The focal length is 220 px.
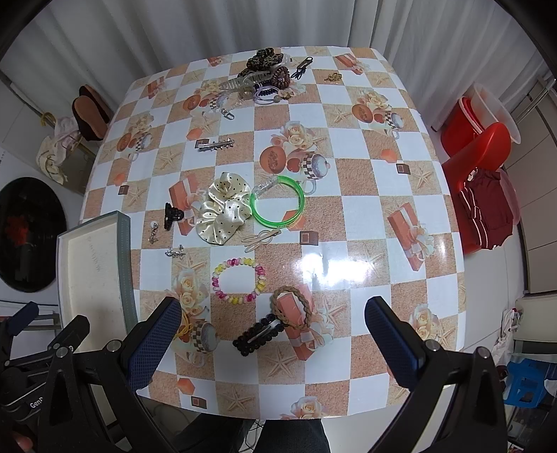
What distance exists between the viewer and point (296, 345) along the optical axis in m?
0.255

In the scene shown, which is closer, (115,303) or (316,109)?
(115,303)

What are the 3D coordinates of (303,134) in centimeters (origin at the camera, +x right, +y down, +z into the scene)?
(4.3, -15.5, 34.3)

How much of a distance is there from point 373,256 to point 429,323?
0.468 ft

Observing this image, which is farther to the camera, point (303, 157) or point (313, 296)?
point (303, 157)

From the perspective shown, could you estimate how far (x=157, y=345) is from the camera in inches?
2.98

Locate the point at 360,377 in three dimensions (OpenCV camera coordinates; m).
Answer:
(0.117, 0.208, 0.234)

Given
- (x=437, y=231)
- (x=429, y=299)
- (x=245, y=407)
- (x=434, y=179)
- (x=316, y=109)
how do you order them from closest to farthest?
(x=245, y=407) < (x=429, y=299) < (x=437, y=231) < (x=434, y=179) < (x=316, y=109)

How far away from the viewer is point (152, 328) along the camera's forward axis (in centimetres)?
7.5

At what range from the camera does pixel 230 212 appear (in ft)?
0.886

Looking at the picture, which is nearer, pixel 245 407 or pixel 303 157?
pixel 245 407

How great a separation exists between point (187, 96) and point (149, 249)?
34.4 centimetres

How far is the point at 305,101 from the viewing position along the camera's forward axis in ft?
1.204

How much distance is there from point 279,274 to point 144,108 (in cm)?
49.6

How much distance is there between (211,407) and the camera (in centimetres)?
22.8

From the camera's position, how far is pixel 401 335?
0.226ft

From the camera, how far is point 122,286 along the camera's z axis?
259 mm

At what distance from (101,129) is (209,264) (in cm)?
84.4

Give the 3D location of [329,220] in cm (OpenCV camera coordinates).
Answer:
(7.2, -0.9, 30.0)

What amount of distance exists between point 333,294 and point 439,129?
4.457 ft

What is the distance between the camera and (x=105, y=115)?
0.619 m

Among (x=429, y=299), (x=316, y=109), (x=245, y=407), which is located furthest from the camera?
(x=316, y=109)

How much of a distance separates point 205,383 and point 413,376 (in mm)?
298
